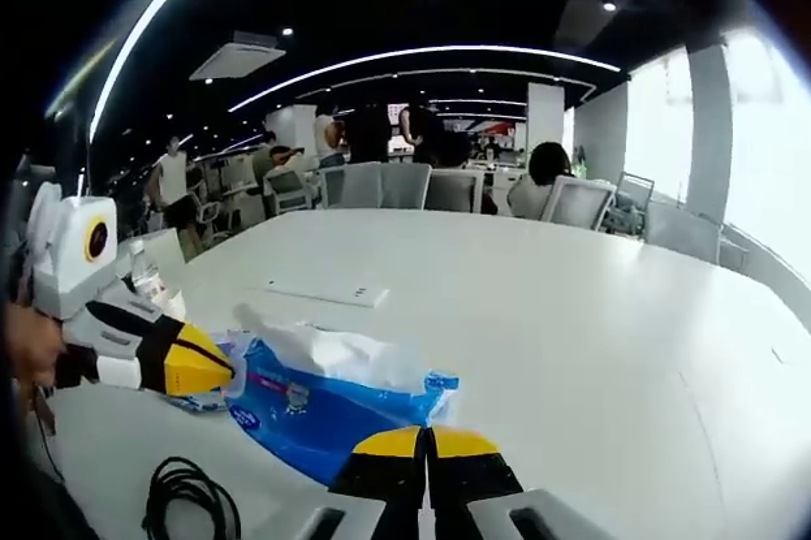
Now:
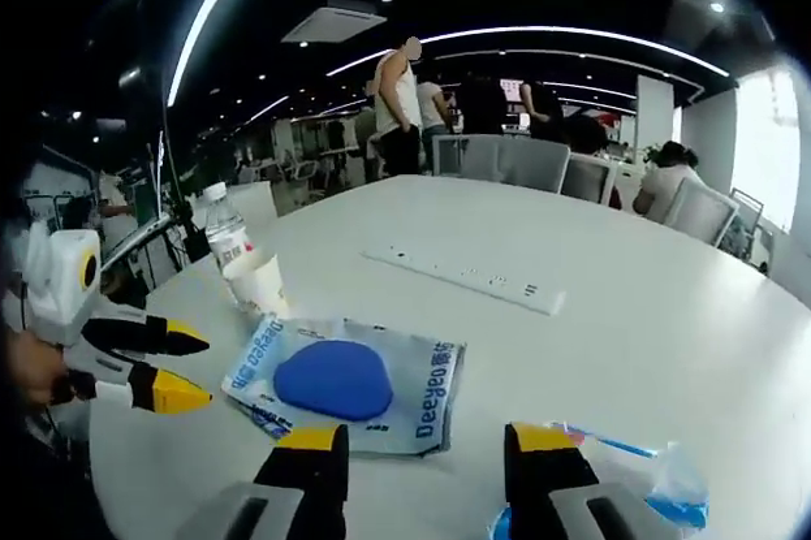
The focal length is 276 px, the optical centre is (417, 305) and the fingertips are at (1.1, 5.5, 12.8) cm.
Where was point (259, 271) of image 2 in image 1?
[171, 301]
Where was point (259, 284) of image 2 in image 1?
[171, 310]
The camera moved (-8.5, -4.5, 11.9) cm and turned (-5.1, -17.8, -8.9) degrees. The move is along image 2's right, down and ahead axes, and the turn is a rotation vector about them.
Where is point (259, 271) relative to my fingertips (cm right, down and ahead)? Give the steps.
In image 1: (171, 301)
Lens distortion: too large to triangulate
Depth ~ 25.5 cm
Right of the camera ~ -16.7 cm
Down from the camera ~ -3.6 cm
Offset = (right, down, depth) - fingertips = (-16.7, -3.6, 25.5) - (1.1, 5.5, 12.8) = (-17.8, -9.1, 12.7) cm
Would closing now pinch that exact spot? no
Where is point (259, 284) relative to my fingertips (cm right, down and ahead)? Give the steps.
In image 1: (171, 310)
Lens distortion: too large to triangulate
Depth ~ 26.1 cm
Right of the camera ~ -17.0 cm
Down from the camera ~ -2.3 cm
Offset = (right, down, depth) - fingertips = (-17.0, -2.3, 26.1) - (1.1, 5.5, 12.8) = (-18.1, -7.8, 13.3) cm
Would closing now pinch that exact spot? no
